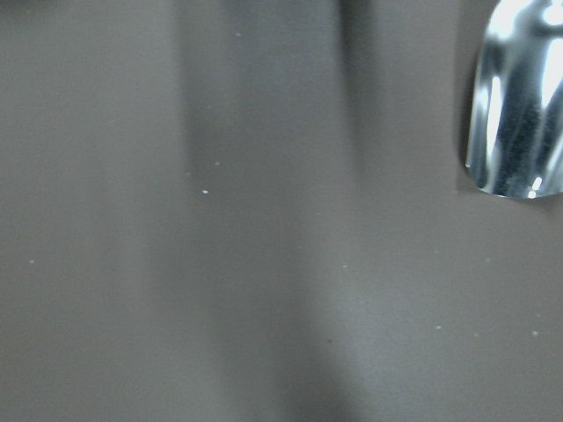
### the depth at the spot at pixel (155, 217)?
approx. 12.3in

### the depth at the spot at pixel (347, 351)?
approx. 12.0in

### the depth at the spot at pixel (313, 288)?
approx. 12.0in

